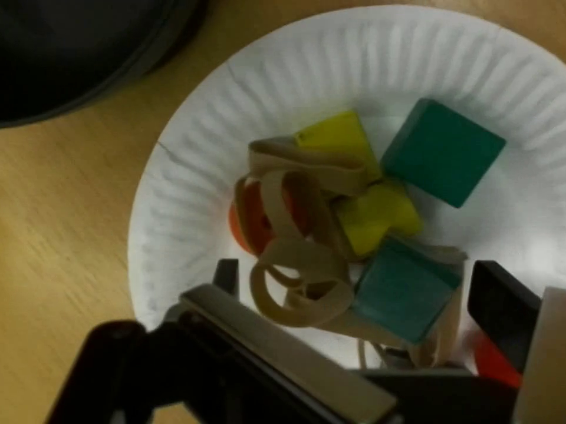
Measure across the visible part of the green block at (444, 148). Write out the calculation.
True size: about 3.2 cm
Opposite edges: (421, 190), (463, 116)
Size in the image = sqrt((463 - 421)^2 + (190 - 116)^2) = 85 px
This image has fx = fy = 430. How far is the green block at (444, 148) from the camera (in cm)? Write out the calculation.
Depth = focal length * true size / size in the image = 430 * 3.2 / 85 = 16.2 cm
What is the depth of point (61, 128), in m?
0.21
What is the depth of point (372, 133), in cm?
19.5
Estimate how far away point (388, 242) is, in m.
0.17
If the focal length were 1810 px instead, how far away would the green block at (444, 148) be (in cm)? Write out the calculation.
Depth = focal length * true size / size in the image = 1810 * 3.2 / 85 = 68.1 cm
